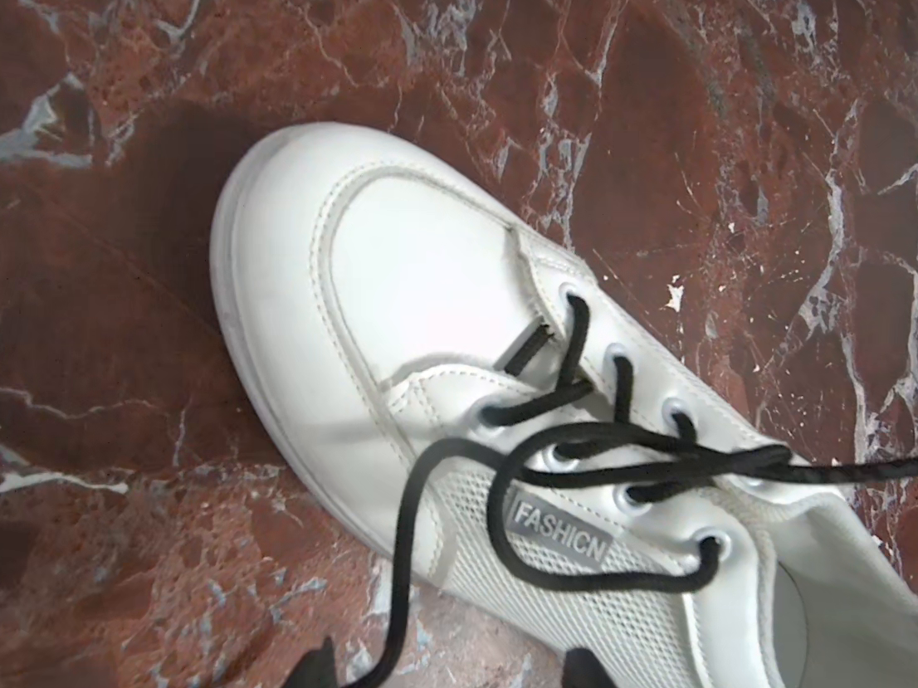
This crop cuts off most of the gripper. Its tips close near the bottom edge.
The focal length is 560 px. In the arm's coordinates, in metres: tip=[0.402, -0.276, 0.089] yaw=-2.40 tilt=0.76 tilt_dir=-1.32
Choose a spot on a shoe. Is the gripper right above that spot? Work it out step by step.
Shoe: at (412, 324)
Where the gripper would land: (336, 597)
Offset right in the picture ≈ 0.004 m
Offset up in the picture ≈ 0.065 m
Picture right, in the arm's axes = (cos(yaw), sin(yaw)) = (cos(-2.40), sin(-2.40)) = (-0.737, -0.675)
Picture up, in the arm's axes = (-sin(yaw), cos(yaw)) = (0.675, -0.737)
Move = offset right × picture right + offset up × picture up = 0.004 × (-0.737, -0.675) + 0.065 × (0.675, -0.737) = (0.041, -0.051) m
Goal = tip + move = (0.402, -0.276) + (0.041, -0.051) = (0.443, -0.327) m
Length of the move = √(0.041² + (-0.051)²) = 0.065 m
Lined up (within 0.02 m)? 0.065 ≥ 0.02, so no
